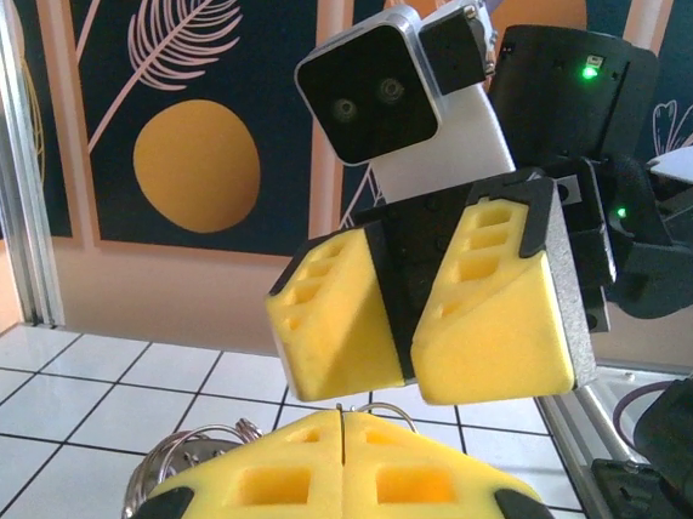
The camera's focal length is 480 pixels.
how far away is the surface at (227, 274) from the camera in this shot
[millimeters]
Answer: About 695 mm from the camera.
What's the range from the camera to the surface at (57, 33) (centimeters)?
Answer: 59.2 cm or so.
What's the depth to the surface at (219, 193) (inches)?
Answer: Approximately 25.8 in.
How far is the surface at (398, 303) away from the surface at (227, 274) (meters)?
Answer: roughly 0.554 m
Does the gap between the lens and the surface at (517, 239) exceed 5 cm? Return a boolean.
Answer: true
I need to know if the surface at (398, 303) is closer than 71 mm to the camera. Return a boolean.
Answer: false
